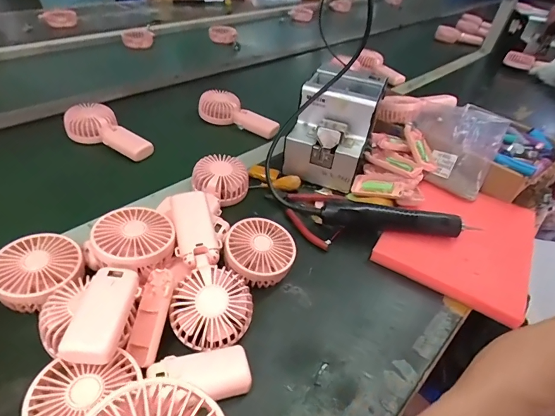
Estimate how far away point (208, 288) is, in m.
0.400
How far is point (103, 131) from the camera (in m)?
0.638
